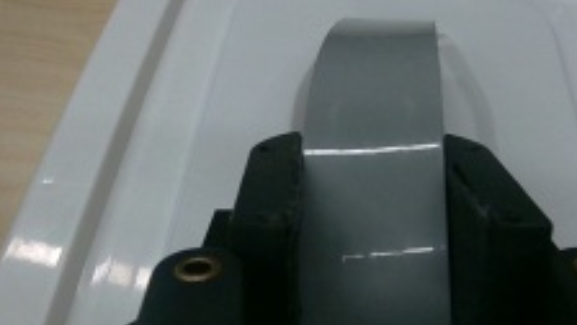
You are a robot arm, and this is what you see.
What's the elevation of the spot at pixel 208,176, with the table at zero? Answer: about 0.0 centimetres
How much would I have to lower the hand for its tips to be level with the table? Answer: about 6.4 centimetres
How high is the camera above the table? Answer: about 16.4 centimetres
